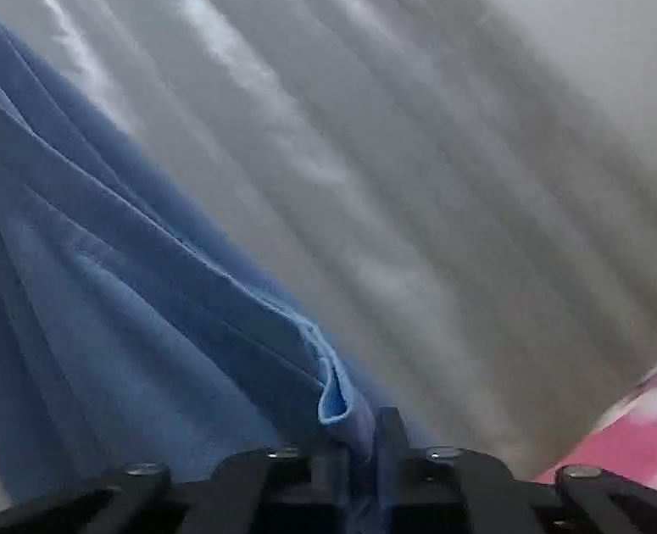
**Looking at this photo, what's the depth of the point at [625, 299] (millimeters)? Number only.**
1522

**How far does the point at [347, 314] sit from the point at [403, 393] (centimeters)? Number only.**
23.9

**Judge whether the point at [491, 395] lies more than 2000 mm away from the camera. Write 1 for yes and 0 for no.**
0

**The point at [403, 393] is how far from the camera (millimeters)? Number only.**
1530

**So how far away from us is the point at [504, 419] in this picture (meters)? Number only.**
1.539

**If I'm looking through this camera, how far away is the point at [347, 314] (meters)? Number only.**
1.556

